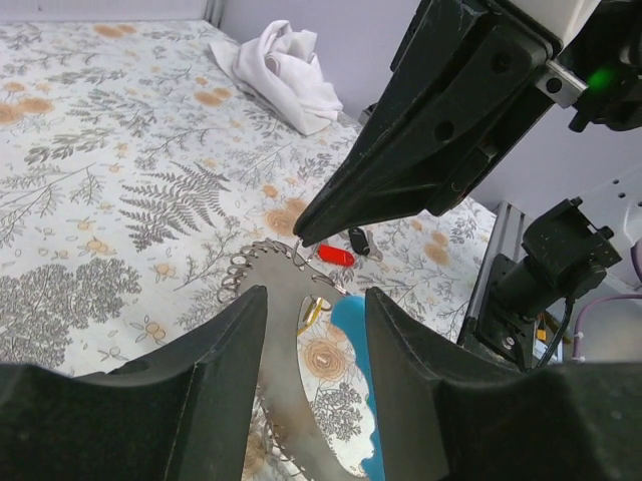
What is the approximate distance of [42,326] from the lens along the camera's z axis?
0.883 feet

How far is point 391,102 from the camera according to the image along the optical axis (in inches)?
6.77

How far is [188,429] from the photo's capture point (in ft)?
0.211

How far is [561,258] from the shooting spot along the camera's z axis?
414mm

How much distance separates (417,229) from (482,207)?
212 mm

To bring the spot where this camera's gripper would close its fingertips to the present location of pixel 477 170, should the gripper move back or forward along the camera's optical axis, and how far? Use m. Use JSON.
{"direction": "forward", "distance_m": 0.044}

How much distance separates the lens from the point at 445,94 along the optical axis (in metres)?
0.160

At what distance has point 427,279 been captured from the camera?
486 mm

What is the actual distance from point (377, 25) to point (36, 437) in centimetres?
81.0

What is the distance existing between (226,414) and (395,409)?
4.0 cm

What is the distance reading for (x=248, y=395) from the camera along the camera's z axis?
0.114m

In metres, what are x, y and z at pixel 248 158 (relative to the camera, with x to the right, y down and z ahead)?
(-0.098, -0.114, 0.511)

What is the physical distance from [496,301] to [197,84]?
1.746 ft

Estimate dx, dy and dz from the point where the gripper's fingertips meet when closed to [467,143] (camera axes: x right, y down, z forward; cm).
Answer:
(7.1, -6.6, 3.2)

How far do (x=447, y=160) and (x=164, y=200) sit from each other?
30.5cm

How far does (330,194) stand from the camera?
0.584 feet

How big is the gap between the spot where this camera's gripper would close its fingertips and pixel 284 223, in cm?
30.6

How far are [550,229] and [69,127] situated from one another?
539mm

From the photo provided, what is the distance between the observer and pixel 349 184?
0.176 m

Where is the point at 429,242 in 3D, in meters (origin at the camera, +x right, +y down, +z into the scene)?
(0.149, -0.005, 0.547)

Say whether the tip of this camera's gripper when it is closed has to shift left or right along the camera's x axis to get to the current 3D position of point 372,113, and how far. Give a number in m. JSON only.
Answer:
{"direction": "right", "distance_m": 0.026}

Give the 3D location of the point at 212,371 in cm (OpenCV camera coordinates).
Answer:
(-2.2, 2.5, 7.8)

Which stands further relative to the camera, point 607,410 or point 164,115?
point 164,115

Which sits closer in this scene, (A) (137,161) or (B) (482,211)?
(A) (137,161)

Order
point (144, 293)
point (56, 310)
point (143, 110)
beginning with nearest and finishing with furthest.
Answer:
point (56, 310) < point (144, 293) < point (143, 110)

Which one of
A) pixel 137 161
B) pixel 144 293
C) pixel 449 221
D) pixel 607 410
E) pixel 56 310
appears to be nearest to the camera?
pixel 607 410
